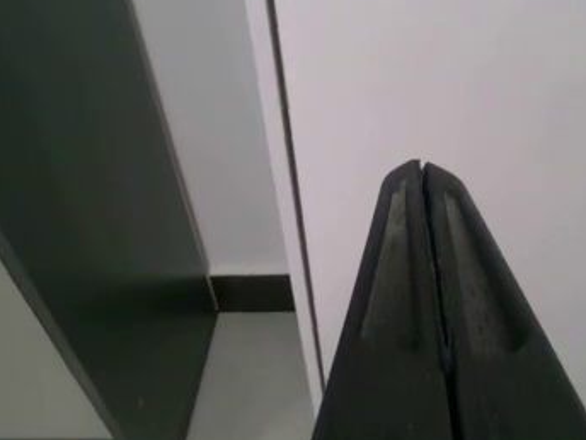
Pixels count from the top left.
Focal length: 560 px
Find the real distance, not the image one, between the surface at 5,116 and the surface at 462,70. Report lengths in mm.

286

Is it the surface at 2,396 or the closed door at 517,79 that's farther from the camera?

surface at 2,396

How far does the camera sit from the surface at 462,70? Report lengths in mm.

273

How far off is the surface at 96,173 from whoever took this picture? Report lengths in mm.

494

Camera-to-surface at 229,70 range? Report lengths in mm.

586

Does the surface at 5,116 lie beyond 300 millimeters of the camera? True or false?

true

